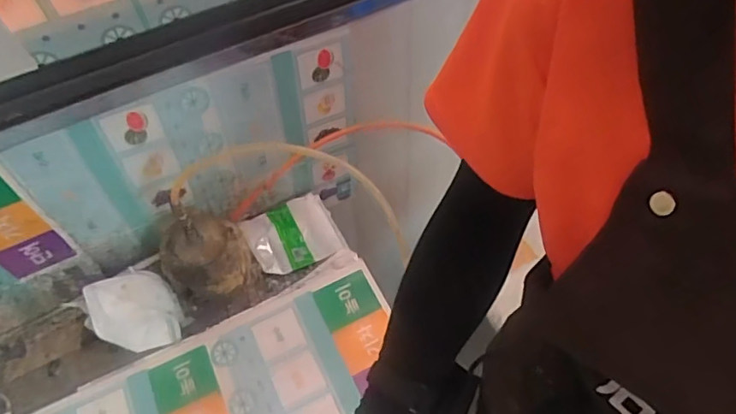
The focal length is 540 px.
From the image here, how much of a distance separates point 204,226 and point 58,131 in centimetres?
22.4

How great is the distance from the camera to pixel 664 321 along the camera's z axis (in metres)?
0.281

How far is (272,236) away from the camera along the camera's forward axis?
0.901m

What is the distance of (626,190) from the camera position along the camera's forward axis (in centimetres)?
28.6

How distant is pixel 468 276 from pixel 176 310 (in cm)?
49.2

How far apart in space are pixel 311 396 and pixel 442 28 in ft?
1.916

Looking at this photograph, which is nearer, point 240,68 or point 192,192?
point 240,68

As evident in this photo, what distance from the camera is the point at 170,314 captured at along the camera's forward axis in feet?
2.641

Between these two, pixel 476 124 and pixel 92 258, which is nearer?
pixel 476 124

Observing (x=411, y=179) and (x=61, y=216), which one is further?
(x=411, y=179)

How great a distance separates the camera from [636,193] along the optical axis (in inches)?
11.11

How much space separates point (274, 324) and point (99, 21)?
47.0 cm

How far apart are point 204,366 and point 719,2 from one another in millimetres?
748

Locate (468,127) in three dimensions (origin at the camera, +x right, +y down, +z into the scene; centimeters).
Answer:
(7.6, -6.1, 40.7)

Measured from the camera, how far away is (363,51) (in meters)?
0.792

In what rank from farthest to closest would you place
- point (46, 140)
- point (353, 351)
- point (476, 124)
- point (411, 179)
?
1. point (411, 179)
2. point (353, 351)
3. point (46, 140)
4. point (476, 124)

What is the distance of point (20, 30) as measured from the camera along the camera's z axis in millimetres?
534

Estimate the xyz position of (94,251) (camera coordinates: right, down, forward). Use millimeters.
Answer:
(-415, 68, 813)

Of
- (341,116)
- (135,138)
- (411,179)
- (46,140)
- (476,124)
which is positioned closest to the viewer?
(476,124)

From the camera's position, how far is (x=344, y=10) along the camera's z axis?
0.716 meters

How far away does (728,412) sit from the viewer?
0.271 meters

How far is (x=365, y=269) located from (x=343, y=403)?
0.687 feet

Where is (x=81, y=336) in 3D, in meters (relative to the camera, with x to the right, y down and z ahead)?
(-0.433, 0.196, 0.811)
